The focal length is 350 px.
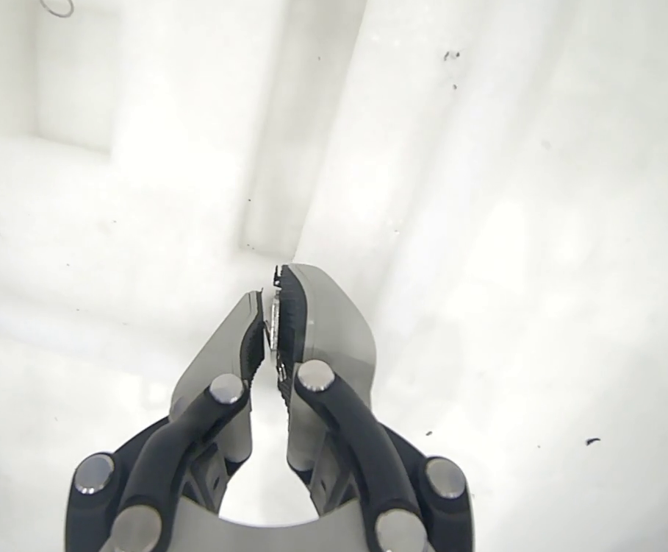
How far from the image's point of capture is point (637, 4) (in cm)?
13.4

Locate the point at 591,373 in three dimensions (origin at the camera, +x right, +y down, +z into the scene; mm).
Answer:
(135, 51, 196)

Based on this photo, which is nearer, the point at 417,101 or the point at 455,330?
the point at 417,101

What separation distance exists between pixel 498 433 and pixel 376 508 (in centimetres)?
18.0

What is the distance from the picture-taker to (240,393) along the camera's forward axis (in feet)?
0.261

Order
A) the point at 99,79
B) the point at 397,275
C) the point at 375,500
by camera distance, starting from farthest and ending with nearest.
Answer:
the point at 397,275
the point at 99,79
the point at 375,500

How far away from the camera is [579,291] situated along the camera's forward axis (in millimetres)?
178

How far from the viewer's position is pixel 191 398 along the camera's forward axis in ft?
0.269

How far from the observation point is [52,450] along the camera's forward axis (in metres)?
0.211

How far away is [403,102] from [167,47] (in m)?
0.088

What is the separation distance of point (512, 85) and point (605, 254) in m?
0.090

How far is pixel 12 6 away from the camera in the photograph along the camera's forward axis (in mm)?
109

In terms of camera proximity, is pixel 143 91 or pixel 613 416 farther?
pixel 613 416

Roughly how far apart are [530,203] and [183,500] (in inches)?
6.61

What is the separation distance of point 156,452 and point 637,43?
21.0 centimetres

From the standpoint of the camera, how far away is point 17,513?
237 mm

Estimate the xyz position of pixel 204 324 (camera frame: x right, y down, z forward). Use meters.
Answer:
(-0.068, 0.025, 0.175)

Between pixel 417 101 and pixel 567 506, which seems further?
pixel 567 506

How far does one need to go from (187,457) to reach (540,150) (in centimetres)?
16.8

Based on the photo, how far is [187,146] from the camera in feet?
0.434

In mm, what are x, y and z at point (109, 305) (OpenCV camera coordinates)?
(-120, 15, 170)

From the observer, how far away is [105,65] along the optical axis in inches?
4.66

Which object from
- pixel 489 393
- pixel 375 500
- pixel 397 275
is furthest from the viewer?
pixel 489 393
